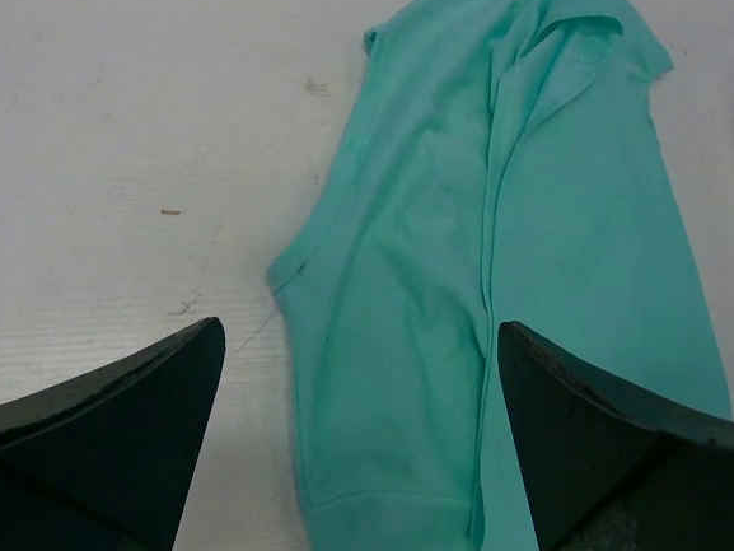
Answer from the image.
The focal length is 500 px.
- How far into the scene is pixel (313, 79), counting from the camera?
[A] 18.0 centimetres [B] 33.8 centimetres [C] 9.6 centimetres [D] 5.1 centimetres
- [B] 33.8 centimetres
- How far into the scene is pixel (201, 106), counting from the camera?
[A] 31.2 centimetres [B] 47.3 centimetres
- [A] 31.2 centimetres
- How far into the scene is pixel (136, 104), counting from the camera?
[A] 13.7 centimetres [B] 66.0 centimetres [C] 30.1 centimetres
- [C] 30.1 centimetres
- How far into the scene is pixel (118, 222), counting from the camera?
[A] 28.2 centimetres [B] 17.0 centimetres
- [A] 28.2 centimetres
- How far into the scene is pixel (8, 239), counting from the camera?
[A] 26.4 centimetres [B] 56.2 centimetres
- [A] 26.4 centimetres
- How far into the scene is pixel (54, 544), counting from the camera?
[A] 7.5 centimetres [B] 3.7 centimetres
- [A] 7.5 centimetres
